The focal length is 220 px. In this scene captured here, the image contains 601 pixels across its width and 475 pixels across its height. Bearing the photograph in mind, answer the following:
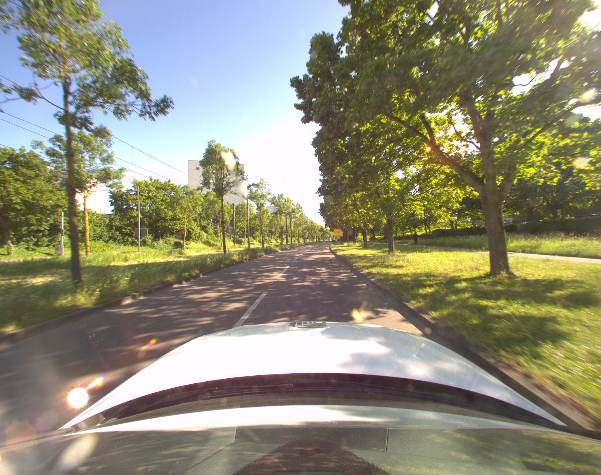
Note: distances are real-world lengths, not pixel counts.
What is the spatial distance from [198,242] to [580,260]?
54231 mm

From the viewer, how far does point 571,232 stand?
22.1 meters

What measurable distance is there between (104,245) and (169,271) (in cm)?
3288

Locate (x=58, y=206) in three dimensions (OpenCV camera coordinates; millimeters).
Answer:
(-25217, -2980, 23034)

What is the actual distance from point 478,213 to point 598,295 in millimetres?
46275

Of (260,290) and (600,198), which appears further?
(600,198)

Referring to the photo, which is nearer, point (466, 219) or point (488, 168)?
point (488, 168)

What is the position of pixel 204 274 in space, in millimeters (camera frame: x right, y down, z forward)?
(-4307, 1622, 9677)

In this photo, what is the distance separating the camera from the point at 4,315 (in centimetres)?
377

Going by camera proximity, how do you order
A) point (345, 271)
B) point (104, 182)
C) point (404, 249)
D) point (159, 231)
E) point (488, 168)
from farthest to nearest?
point (159, 231)
point (404, 249)
point (104, 182)
point (345, 271)
point (488, 168)

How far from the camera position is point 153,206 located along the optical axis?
3877 centimetres

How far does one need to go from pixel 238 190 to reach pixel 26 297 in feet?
45.1

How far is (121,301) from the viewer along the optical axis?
216 inches

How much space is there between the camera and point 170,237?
1719 inches

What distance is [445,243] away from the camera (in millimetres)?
24307

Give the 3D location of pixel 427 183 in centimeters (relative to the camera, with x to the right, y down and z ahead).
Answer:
(614, -262, 1127)

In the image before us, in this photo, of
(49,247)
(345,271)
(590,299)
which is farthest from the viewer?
(49,247)

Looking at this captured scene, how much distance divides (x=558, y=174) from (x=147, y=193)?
47318 mm

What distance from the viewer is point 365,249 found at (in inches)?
943

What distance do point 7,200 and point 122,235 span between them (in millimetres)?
15206

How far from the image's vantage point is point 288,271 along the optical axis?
10.5 metres

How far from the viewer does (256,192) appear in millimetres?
25106

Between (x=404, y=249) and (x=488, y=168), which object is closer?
(x=488, y=168)
